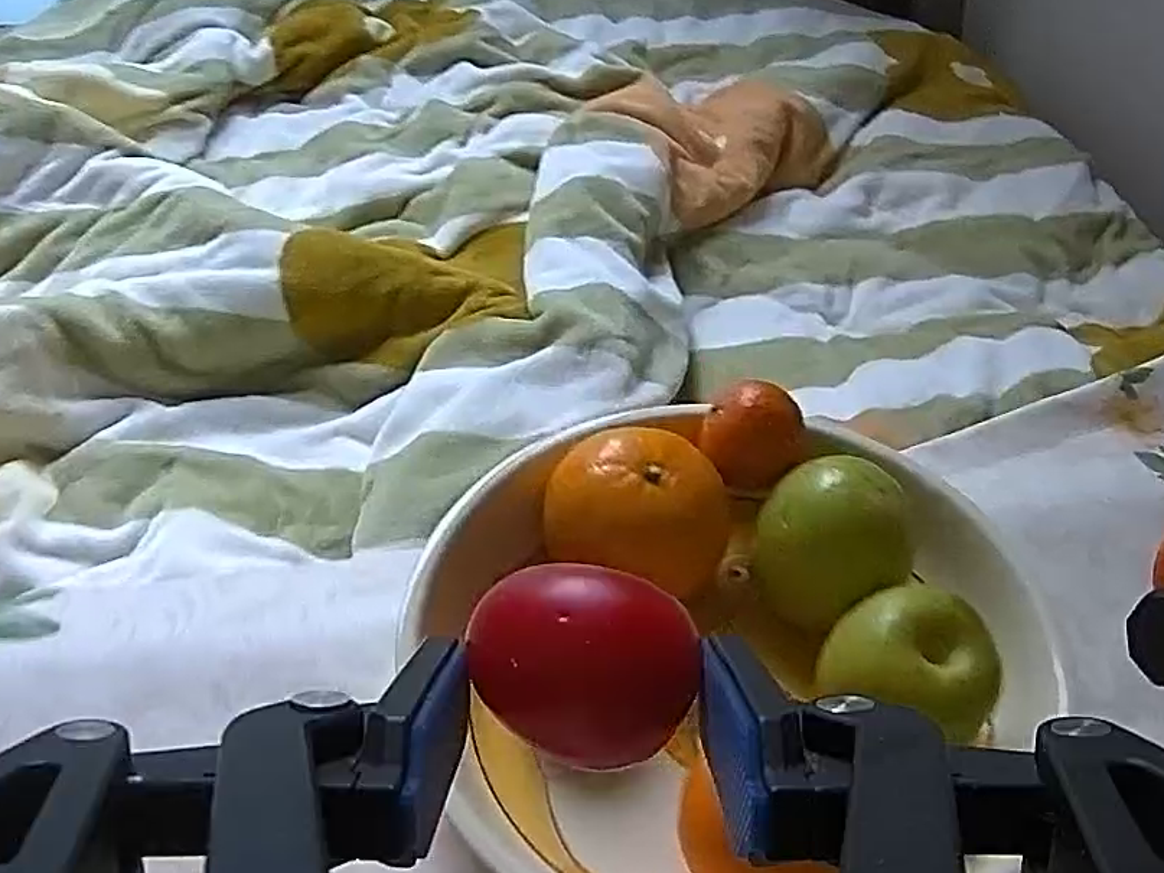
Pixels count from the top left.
How far away from the viewer does the bowl sit (millimeters)? No need to be exact. Return JSON. Answer: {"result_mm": 277}
Between the striped quilt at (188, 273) and the small red tomato at (580, 657), which is at greater depth? Return JSON. Answer: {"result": "striped quilt"}
the small red tomato at (580, 657), width
(in millimeters) No need to be exact. Return JSON. Answer: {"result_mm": 32}
